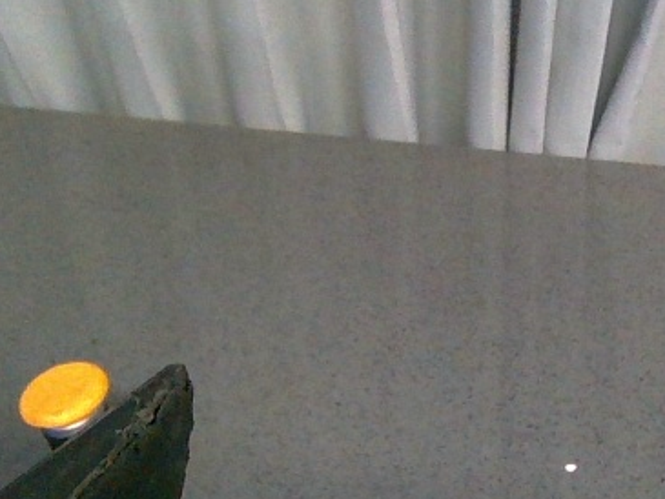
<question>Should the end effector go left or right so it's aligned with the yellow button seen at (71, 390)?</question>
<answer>left</answer>
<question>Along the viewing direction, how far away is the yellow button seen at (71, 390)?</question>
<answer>32.4 cm</answer>
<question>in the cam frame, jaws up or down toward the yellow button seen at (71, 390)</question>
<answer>down</answer>
